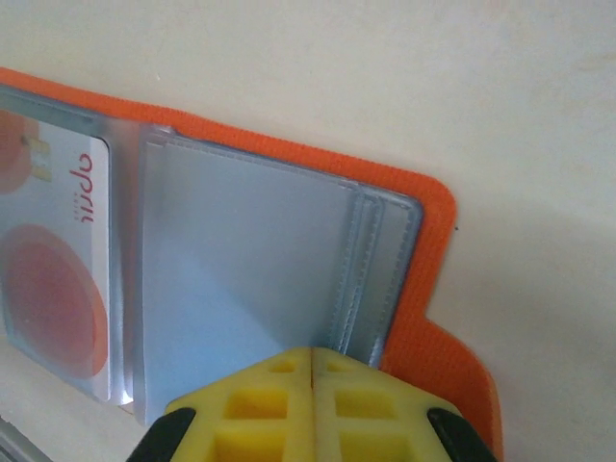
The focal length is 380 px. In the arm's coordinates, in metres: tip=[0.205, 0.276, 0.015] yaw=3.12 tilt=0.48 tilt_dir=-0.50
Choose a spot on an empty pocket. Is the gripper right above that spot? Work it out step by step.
Empty pocket: pixel (242, 270)
Going straight down, the gripper lands at: (319, 355)
Offset right in the picture ≈ -0.018 m
Offset up in the picture ≈ 0.024 m
Picture right, in the arm's axes = (cos(yaw), sin(yaw)) = (cos(3.12), sin(3.12)) = (-1.000, 0.022)
Picture up, in the arm's axes = (-sin(yaw), cos(yaw)) = (-0.022, -1.000)
Move = offset right × picture right + offset up × picture up = -0.018 × (-1.000, 0.022) + 0.024 × (-0.022, -1.000) = (0.017, -0.024) m
Goal = tip + move = (0.205, 0.276) + (0.017, -0.024) = (0.222, 0.252) m
Distance to move = √(0.017² + (-0.024)²) = 0.029 m
Lined up (within 0.02 m)? 0.029 ≥ 0.02, so no
